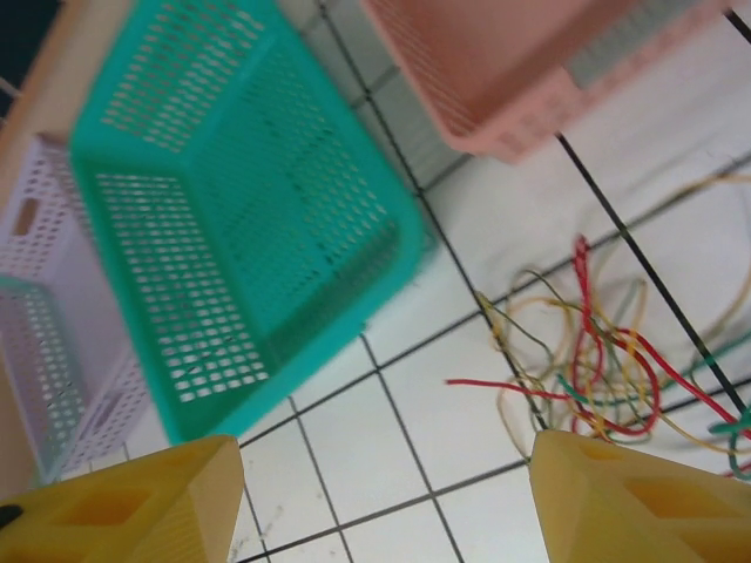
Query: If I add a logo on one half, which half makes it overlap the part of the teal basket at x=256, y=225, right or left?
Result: left
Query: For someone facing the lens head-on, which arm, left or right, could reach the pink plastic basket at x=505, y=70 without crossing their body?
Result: left
